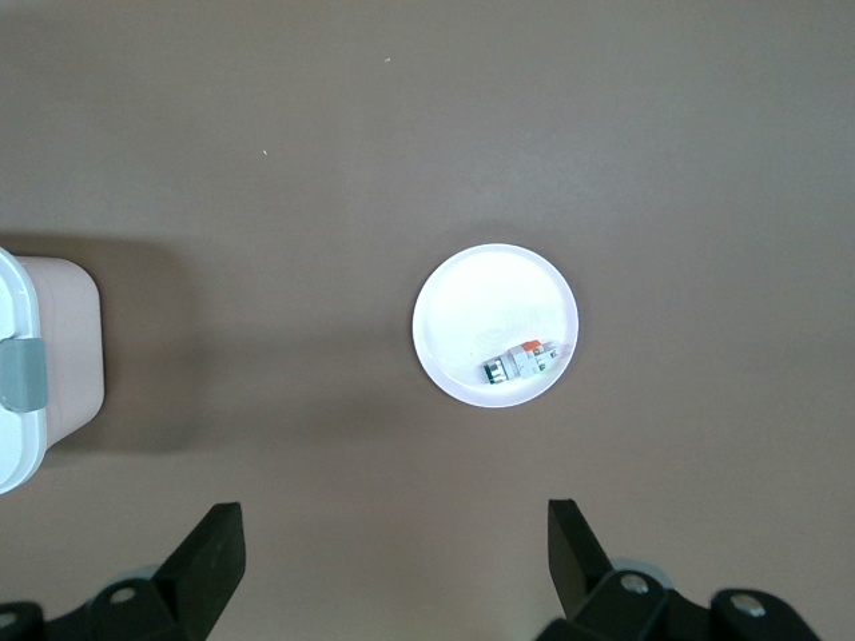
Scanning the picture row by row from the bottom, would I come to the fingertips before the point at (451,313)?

yes

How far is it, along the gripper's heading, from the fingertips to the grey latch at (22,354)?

around 286 mm

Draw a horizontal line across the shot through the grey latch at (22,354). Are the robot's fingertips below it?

yes

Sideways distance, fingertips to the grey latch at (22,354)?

left: 341 mm

